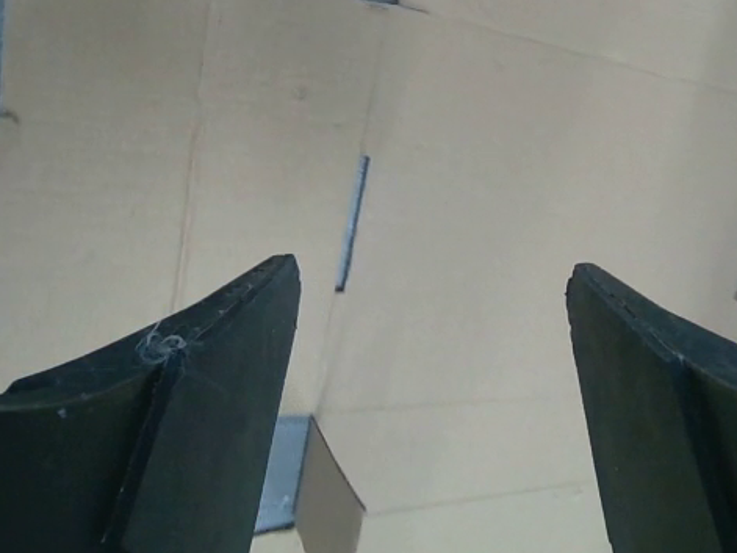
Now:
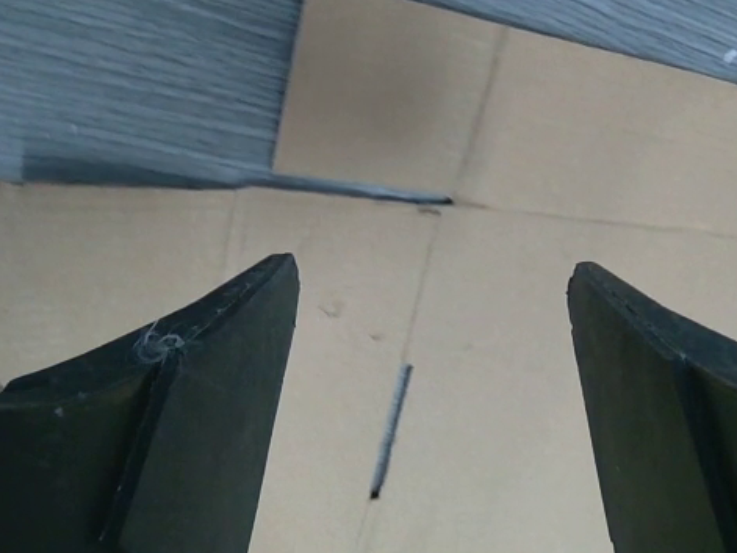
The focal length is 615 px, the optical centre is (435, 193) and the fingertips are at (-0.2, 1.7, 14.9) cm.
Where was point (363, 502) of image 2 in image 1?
[331, 292]
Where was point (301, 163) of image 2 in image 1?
out of view
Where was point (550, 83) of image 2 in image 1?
out of view
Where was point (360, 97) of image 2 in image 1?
out of view
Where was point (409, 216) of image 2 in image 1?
[362, 12]
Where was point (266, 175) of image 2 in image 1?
out of view
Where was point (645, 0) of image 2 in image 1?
out of view
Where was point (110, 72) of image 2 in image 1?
out of view
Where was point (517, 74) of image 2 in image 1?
out of view
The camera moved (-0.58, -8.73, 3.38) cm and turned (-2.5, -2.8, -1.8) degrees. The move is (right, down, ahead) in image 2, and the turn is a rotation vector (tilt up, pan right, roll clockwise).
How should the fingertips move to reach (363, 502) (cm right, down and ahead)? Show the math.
Match in image 1: (331, 292)
Lens distortion: small
Without the rotation = (331, 292) rotated by (2.5, 2.8, 1.8) degrees = (360, 261)
Shift in y = 261 - 502 = -241 px
Pixels from centre = 261 - 193 = 68 px
Depth = (focal length * move down - pixels from centre * move ahead) / shift = (615 * (-8.73) - 68 * 3.38) / (-241) = (-5368.95 - 229.84) / (-241) = -5598.79 / (-241) = 23.2 cm
Right of the camera = (x - centre x) * depth / focal length = (363 - 435) * 23.2 / 615 = -2.7 cm
Down from the camera = (y - centre y) * depth / focal length = (502 - 193) * 23.2 / 615 = 11.7 cm
Offset = (right, down, depth) - fingertips = (-2.7, 11.7, 23.2) - (-0.2, 1.7, 14.9) = (-2.5, 10.0, 8.3) cm
Would closing now pinch that exact spot? no
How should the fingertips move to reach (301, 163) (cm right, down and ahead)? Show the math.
Match in image 1: out of view, so can't triangulate
Estimated depth ≈ 17.9 cm
Right of the camera = (x - centre x) * depth / focal length = (301 - 435) * 17.9 / 615 = -3.9 cm
Down from the camera = (y - centre y) * depth / focal length = (163 - 193) * 17.9 / 615 = -0.9 cm
Offset = (right, down, depth) - fingertips = (-3.9, -0.9, 17.9) - (-0.2, 1.7, 14.9) = (-3.7, -2.6, 3.0) cm
Would closing now pinch that exact spot? no
